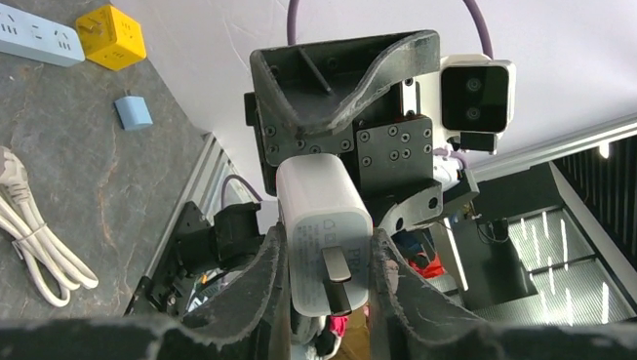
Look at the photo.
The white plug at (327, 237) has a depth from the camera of thirteen centimetres.
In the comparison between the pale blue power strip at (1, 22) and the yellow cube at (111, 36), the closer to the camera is the pale blue power strip.
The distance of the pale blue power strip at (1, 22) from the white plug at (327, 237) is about forty-nine centimetres.
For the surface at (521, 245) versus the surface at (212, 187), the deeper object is the surface at (521, 245).
